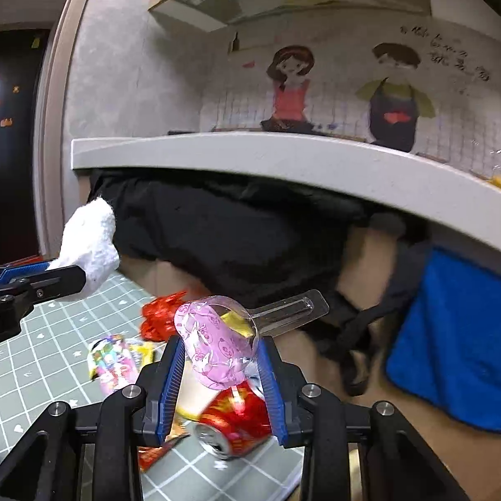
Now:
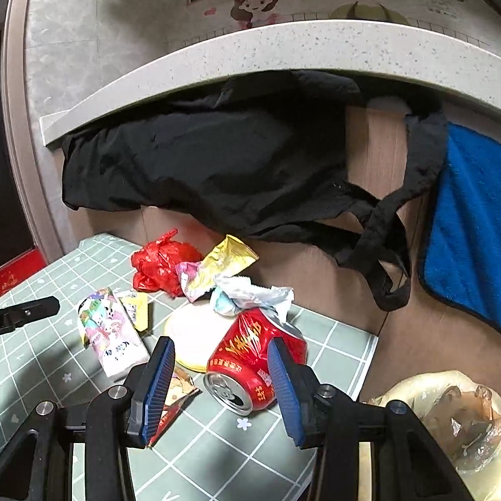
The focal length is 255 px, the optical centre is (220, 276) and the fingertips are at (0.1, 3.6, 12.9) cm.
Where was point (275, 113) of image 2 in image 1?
[289, 220]
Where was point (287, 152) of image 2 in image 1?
[293, 254]
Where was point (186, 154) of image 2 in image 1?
[207, 233]
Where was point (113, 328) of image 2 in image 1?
[121, 371]
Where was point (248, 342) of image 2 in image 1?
[233, 403]
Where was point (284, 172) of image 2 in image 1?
[288, 270]
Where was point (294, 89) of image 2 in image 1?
[308, 204]
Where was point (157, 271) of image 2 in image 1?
[163, 326]
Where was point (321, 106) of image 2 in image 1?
[327, 223]
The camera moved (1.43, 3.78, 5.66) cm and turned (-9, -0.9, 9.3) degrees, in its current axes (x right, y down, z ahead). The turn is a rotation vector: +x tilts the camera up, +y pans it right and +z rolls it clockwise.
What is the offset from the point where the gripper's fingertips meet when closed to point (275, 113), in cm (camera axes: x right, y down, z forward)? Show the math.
Match in image 1: (289, 220)
Lens distortion: too large to triangulate
Estimated depth ≈ 20.2 cm
Right of the camera ≈ 5.3 cm
Down from the camera ≈ -15.5 cm
Offset = (right, down, depth) − fingertips = (5.3, -15.5, 20.2) − (0.1, 3.6, 12.9) = (5.2, -19.1, 7.3) cm
Between the fingers? no
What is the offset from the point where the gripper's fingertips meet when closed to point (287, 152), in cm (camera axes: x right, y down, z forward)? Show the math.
Match in image 1: (293, 254)
Lens distortion: too large to triangulate
Estimated depth ≈ 21.7 cm
Right of the camera ≈ 6.5 cm
Down from the camera ≈ -11.9 cm
Offset = (right, down, depth) − fingertips = (6.5, -11.9, 21.7) − (0.1, 3.6, 12.9) = (6.4, -15.5, 8.8) cm
Between the fingers? no
